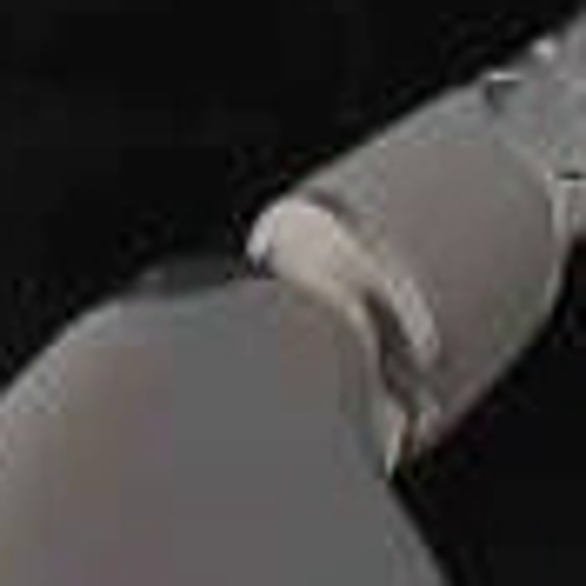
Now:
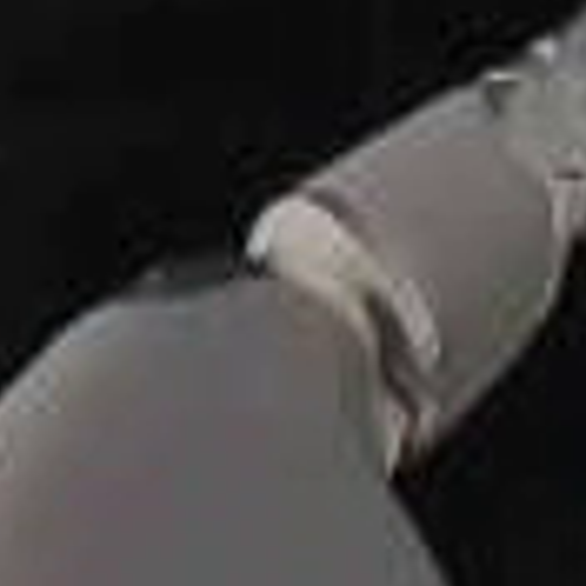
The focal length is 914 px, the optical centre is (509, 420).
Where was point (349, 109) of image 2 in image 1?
[336, 107]
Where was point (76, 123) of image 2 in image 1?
[54, 123]
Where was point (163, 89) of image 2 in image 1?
[139, 86]
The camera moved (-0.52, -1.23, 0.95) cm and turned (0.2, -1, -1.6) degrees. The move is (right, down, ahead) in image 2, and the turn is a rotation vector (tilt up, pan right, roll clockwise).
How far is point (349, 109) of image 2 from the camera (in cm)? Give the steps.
In image 1: (336, 107)
Lens distortion: too large to triangulate
Estimated depth ≈ 81.5 cm
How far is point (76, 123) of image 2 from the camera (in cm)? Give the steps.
In image 1: (54, 123)
Lens distortion: too large to triangulate
Estimated depth ≈ 91.3 cm
